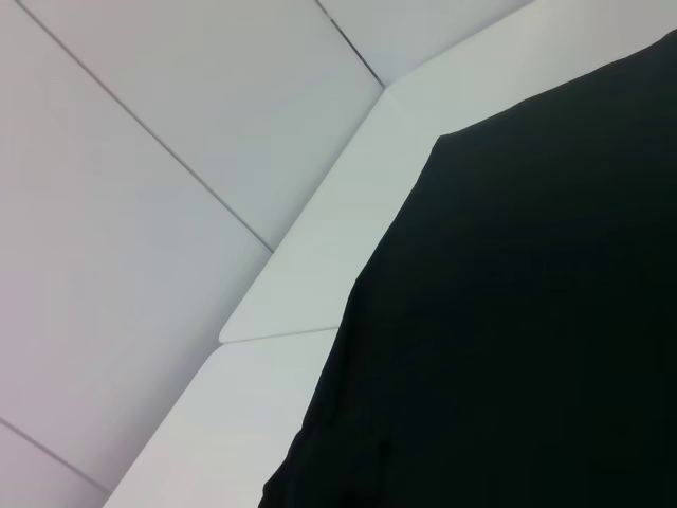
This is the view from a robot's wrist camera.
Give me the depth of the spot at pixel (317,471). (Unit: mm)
491mm or so.
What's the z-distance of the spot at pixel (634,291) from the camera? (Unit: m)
The camera is 0.406m from the spot at pixel (634,291).
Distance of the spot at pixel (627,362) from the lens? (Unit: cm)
Looks like 37.1cm.
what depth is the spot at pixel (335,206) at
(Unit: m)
Looks like 0.913m.
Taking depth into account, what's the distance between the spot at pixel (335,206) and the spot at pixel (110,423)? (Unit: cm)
Close to 41.5cm.
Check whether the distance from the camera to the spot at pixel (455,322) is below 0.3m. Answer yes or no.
No.
